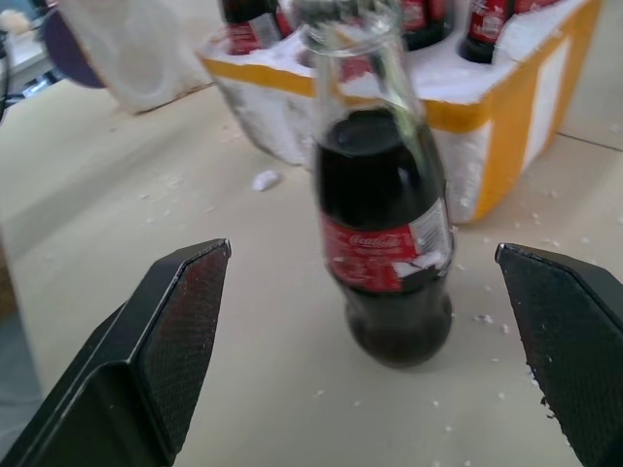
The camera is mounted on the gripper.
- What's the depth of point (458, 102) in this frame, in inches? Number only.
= 6.9
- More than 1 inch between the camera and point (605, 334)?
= Yes.
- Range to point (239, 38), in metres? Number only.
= 0.296
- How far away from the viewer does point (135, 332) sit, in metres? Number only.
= 0.060
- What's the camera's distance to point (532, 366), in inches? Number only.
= 3.4
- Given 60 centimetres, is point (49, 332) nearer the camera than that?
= Yes.
